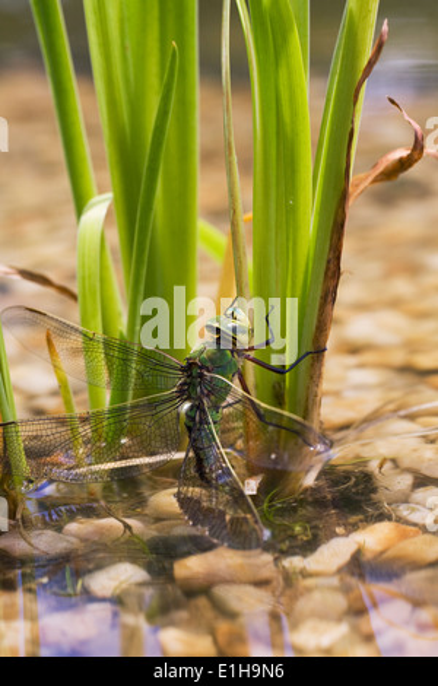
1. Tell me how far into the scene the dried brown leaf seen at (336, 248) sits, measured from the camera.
Roughly 275 millimetres from the viewpoint.
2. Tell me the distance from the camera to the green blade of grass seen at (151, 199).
The green blade of grass seen at (151, 199) sits about 283 millimetres away.
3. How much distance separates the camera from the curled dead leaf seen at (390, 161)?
The curled dead leaf seen at (390, 161) sits about 280 millimetres away.
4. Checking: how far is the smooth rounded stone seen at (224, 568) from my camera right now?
267 millimetres or so.
